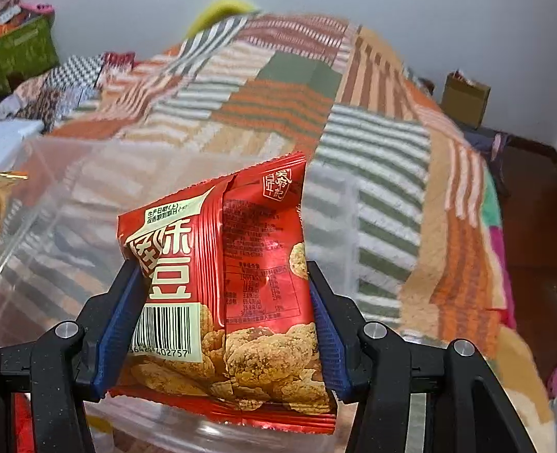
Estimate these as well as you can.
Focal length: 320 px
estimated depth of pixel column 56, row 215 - 239 millimeters.
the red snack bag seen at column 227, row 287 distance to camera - 95 millimeters.
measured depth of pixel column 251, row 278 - 101 millimeters.
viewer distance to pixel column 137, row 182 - 253 millimeters.
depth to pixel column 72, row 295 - 204 millimeters.
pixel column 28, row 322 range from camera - 179 millimeters.
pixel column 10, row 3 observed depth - 921 millimeters.
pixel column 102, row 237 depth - 238 millimeters.
